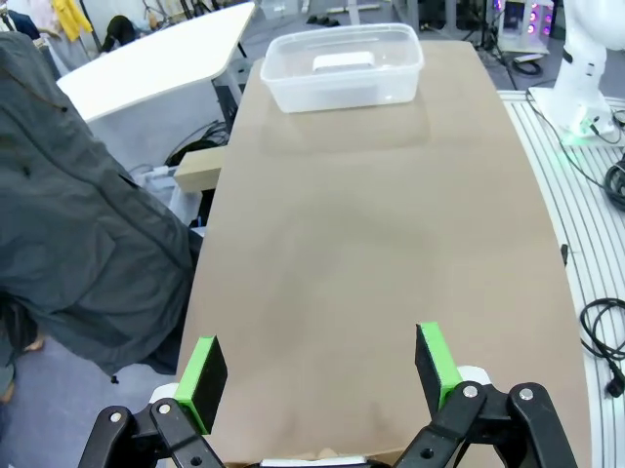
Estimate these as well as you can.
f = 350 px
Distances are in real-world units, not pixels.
Straight-line distance, the spot at (179, 266) to the spot at (378, 107): 53.7 cm.
The spot at (179, 266) lies at roughly 71.7 cm from the camera.
The distance between the camera and the spot at (378, 107) comes out to 69.9 cm.
The straight-line distance between the spot at (246, 14) and the spot at (556, 135) is 112.8 cm.
Along the camera's viewing axis, the spot at (556, 135) is 73.6 cm out.
The distance between the camera and the spot at (227, 121) comes out to 181.2 cm.
